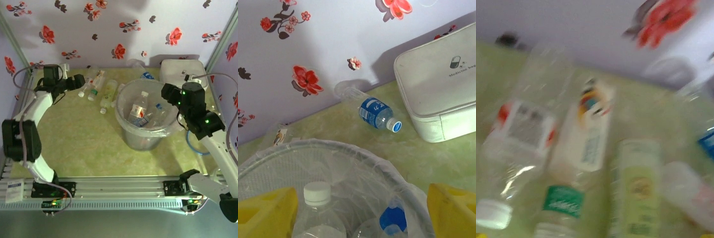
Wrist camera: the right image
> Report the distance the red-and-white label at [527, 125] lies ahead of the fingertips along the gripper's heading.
Roughly 6.3 inches ahead of the tips.
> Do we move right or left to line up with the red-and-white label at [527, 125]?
The answer is left.
